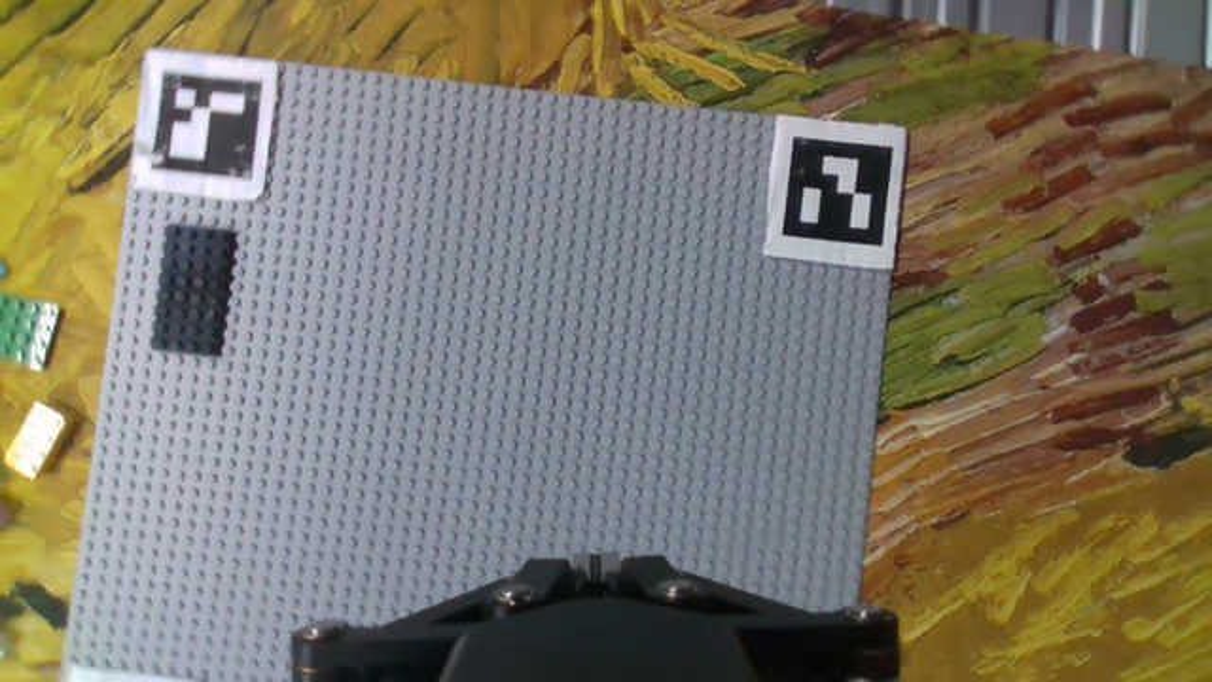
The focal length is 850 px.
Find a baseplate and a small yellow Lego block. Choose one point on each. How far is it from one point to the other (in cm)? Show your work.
Baseplate: at (533, 376), depth ≈ 42.3 cm
Small yellow Lego block: at (44, 429), depth ≈ 41.6 cm
Offset across the image ≈ 23.7 cm
Depth offset = 42.3 − 41.6 = 0.7 cm
Distance = √(offset across the image² + depth offset²) = √(23.7² + 0.7²) = 23.7 cm
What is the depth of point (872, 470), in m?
0.421
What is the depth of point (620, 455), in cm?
42.1
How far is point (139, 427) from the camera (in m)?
0.422
